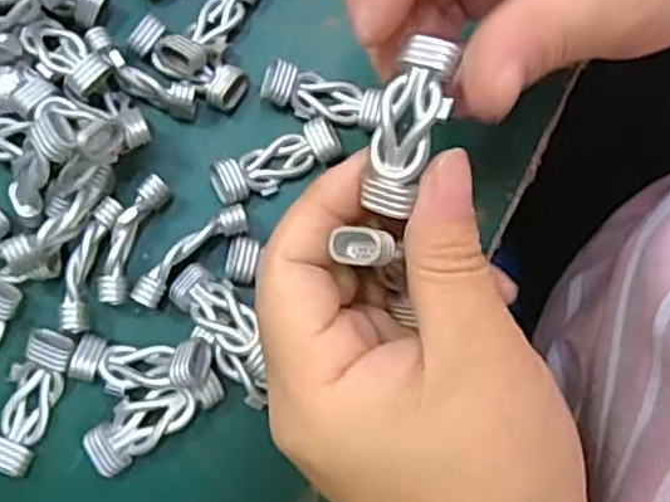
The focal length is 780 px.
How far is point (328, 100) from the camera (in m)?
0.271
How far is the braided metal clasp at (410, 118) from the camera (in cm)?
19.8
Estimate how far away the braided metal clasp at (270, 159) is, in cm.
27.0
